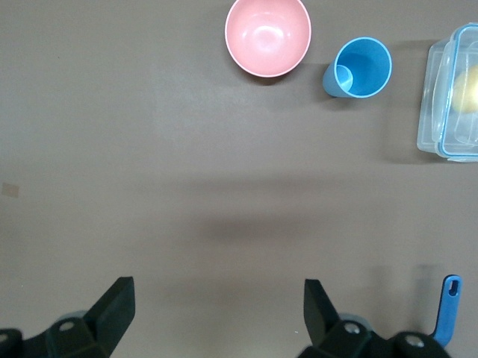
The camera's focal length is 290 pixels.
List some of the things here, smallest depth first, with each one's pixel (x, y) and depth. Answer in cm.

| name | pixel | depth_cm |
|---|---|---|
| blue plastic cup | [362, 67] | 46.9 |
| clear plastic food container | [448, 126] | 47.8 |
| pink bowl | [266, 38] | 48.8 |

